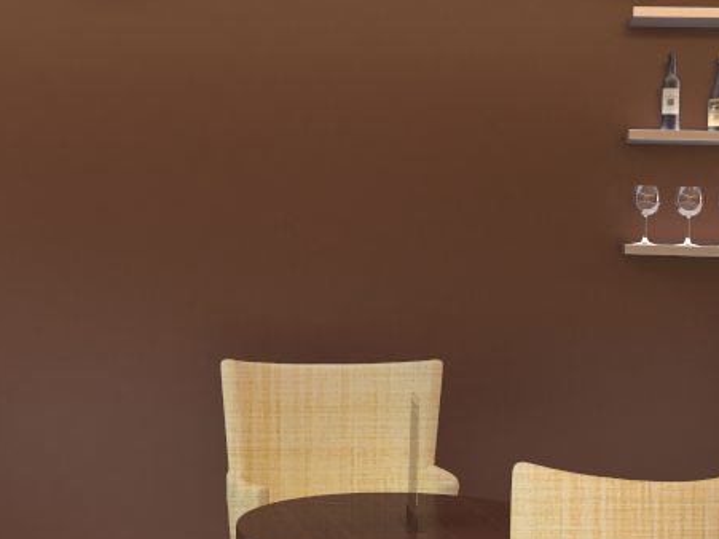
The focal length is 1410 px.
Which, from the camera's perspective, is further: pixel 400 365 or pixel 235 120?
pixel 235 120

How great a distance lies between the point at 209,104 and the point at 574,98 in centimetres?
139

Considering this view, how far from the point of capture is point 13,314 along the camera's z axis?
5.29 m

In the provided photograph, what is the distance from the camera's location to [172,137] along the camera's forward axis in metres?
5.37

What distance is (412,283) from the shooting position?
546 cm

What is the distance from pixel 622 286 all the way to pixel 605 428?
56 cm

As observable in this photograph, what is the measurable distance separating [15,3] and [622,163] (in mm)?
2342

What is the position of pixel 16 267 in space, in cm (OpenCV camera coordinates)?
(-126, -1, 529)

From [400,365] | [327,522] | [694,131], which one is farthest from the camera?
[694,131]

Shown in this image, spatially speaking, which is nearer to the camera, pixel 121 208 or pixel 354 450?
pixel 354 450

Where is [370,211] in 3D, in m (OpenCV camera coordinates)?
(0.04, -0.22, 5.45)

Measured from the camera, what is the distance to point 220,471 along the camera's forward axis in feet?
17.8

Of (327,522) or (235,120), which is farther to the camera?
(235,120)

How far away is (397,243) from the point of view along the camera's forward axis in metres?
5.46

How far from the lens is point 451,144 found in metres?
5.45

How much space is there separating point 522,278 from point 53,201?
1791 mm

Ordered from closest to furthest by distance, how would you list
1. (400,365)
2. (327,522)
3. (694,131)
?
(327,522)
(400,365)
(694,131)

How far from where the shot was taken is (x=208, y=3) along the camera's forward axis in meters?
5.37

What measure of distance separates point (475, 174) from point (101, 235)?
1.44 metres

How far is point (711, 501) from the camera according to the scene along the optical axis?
264cm

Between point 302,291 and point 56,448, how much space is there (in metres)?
1.09

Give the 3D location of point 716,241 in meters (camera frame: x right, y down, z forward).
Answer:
(1.37, -0.11, 5.37)

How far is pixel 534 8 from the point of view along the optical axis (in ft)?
17.8
